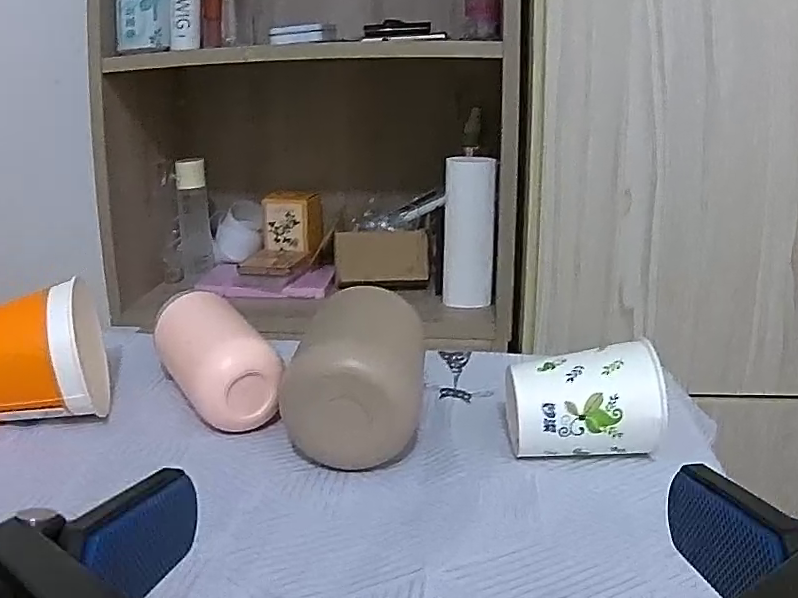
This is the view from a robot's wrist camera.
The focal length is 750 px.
For the brown cup near (352, 379), is its width over 30 millimetres?
yes
Report the point-to-point distance between the paper cup near (30, 356) and the brown cup near (352, 379). Give it in mm. A rough figure will do.
201
